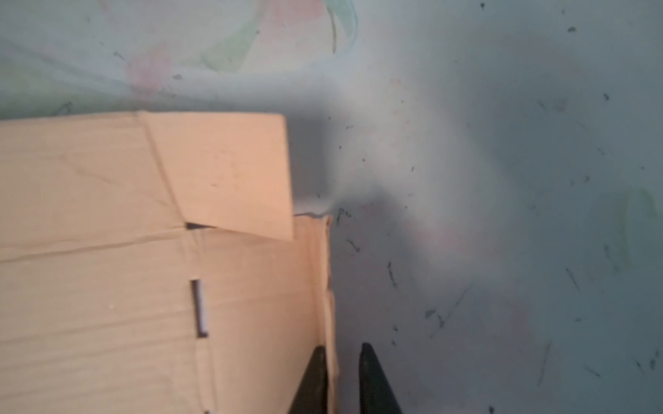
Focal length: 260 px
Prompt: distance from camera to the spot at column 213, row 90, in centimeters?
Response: ~10.4 cm

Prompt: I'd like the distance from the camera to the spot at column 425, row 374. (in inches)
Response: ~4.1 in

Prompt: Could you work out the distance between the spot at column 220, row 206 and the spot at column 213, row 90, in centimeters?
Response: ~4.7 cm

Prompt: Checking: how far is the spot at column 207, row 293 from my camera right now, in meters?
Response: ~0.095 m

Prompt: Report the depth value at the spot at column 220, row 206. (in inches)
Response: ~3.4 in

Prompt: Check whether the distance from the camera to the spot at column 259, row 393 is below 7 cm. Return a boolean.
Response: false

